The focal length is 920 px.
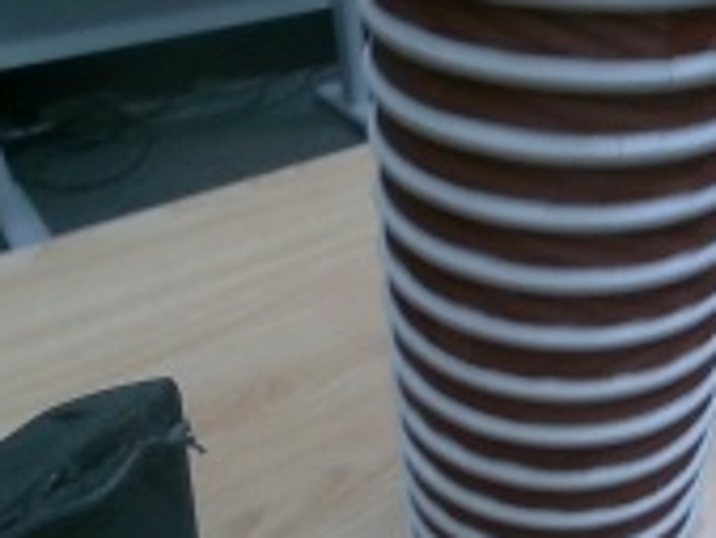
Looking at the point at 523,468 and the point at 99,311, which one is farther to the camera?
the point at 99,311

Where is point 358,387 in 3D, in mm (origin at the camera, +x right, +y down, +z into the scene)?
(1, 51, 399)

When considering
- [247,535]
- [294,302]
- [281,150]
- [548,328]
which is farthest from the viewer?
[281,150]

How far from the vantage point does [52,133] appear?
7.248ft

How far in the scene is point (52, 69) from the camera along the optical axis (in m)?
2.201

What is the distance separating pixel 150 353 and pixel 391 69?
0.282m

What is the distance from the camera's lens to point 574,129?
0.525 ft

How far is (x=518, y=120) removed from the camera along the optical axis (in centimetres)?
16.2

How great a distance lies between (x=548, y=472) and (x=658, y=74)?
99 mm

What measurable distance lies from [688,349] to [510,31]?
0.084 metres

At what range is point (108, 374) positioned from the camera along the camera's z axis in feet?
1.380

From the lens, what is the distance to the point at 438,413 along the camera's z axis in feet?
0.717

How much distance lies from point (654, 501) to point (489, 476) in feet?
0.144

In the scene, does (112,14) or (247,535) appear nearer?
(247,535)

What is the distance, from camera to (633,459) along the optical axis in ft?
0.680

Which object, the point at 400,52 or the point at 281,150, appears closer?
the point at 400,52

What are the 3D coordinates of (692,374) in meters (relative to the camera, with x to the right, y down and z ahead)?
(0.077, 0.024, 0.201)

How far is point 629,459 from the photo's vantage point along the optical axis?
8.15 inches

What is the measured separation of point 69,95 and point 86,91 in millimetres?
36

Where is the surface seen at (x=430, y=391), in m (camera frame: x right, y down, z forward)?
(0.017, 0.029, 0.216)

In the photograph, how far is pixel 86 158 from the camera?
2103 millimetres

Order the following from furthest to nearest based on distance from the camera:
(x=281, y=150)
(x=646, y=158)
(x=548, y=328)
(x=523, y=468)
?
1. (x=281, y=150)
2. (x=523, y=468)
3. (x=548, y=328)
4. (x=646, y=158)

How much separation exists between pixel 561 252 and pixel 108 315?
12.74 inches
